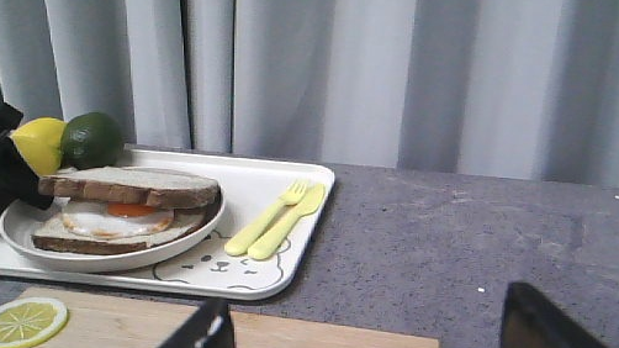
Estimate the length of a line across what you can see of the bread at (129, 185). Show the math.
Physical size ~ 15.4 cm
Edge pixels: (42, 177), (216, 194)
Apparent size = sqrt((216 - 42)**2 + (194 - 177)**2) = 175 px
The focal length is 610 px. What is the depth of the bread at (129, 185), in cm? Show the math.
Distance = focal length * physical size / apparent size = 610 * 15.4 / 175 = 53.7 cm
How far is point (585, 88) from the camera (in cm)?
72.8
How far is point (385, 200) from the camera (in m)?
0.68
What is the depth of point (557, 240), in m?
0.61
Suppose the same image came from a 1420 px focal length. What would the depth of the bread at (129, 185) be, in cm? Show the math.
Distance = focal length * physical size / apparent size = 1420 * 15.4 / 175 = 125.0 cm
